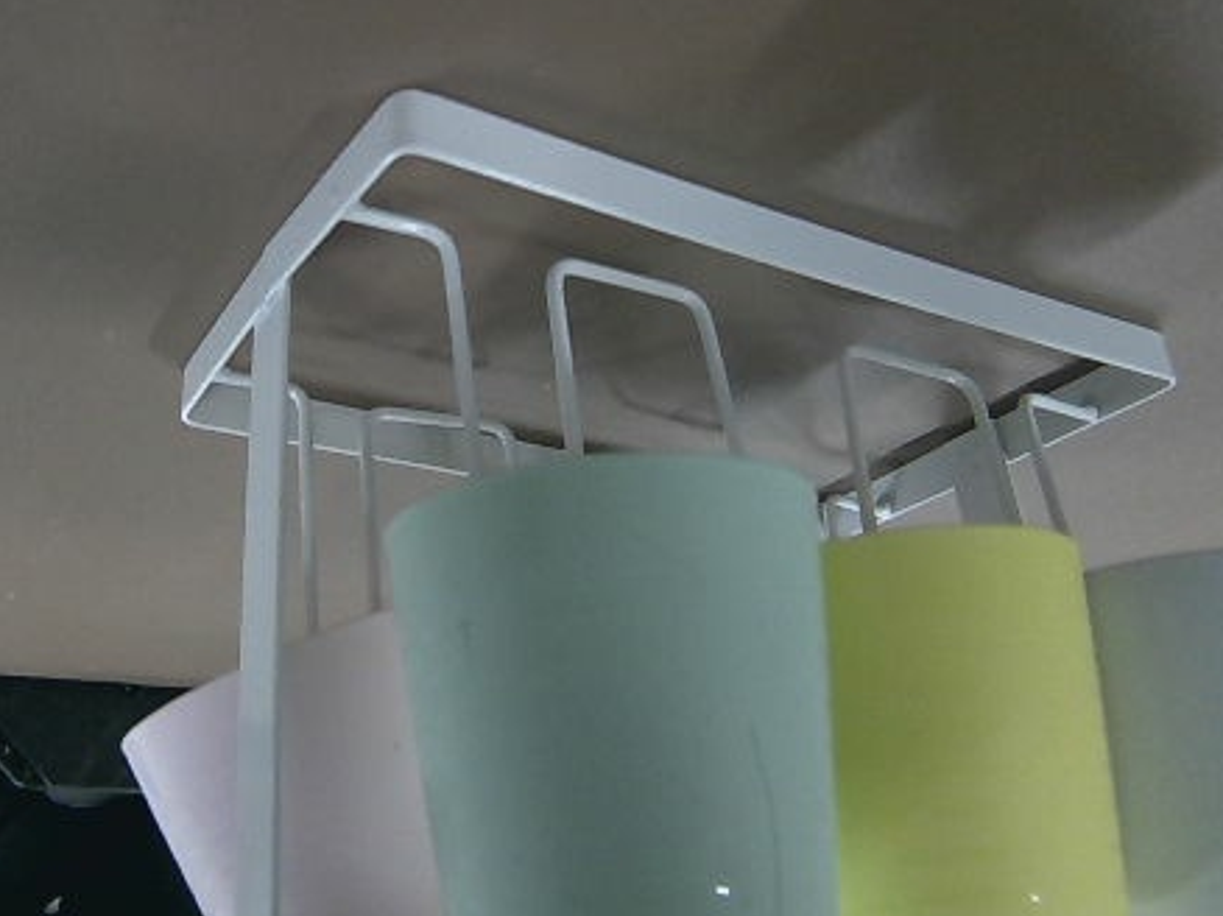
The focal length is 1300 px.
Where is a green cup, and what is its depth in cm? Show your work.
Location: (610, 615)
Edge pixels: (421, 748), (828, 723)
Apparent span = √((828 − 421)² + (748 − 723)²) = 408 px
Actual span ≈ 6.3 cm
Distance from the camera = focal length × actual span ÷ apparent span = 1300 × 6.3 ÷ 408 = 20.1 cm
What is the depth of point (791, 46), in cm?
23.8
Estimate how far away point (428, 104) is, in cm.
24.5
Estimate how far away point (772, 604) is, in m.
0.197
